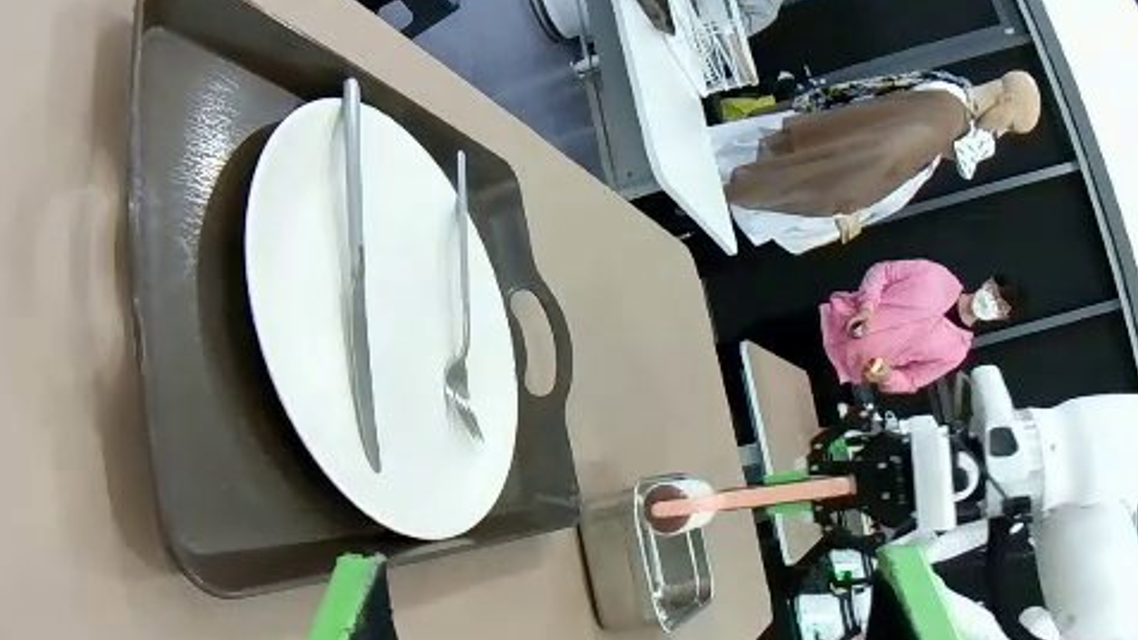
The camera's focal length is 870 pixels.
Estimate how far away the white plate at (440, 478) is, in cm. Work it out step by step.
Actual size ≈ 24.8 cm
Opposite edges: (309, 106), (453, 537)
Apparent size = √((453 - 309)² + (537 - 106)²) = 454 px
Depth = focal length · actual size / apparent size = 870 · 24.8 / 454 = 47.5 cm
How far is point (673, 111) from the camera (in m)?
1.604
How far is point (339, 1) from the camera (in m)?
0.532
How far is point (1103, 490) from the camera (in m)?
0.623
